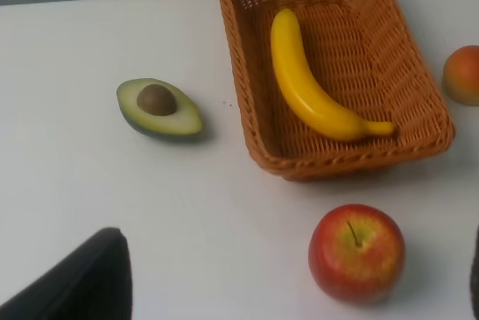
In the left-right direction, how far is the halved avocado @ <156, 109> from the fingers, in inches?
Left 5.0 in
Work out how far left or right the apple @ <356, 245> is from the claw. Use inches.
Right 2.2 in
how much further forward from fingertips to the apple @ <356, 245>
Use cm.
24.7 cm
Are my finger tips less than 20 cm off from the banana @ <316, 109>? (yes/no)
No
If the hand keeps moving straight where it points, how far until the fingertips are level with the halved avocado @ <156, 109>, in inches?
15.0 in
